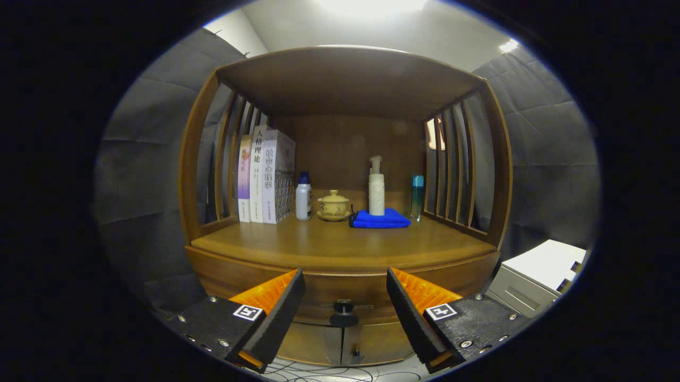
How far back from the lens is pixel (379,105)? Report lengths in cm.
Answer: Roughly 42.1 centimetres.
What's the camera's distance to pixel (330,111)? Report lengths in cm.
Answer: Roughly 48.2 centimetres.
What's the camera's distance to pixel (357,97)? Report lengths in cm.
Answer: It's about 37.9 centimetres away.
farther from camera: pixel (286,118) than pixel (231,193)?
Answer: Yes
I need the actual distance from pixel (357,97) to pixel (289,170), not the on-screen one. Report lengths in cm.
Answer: approx 30.1 centimetres
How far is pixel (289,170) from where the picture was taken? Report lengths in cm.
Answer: It's roughly 48.1 centimetres from the lens.
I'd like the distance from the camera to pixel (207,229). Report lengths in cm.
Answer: Looks like 25.7 centimetres.
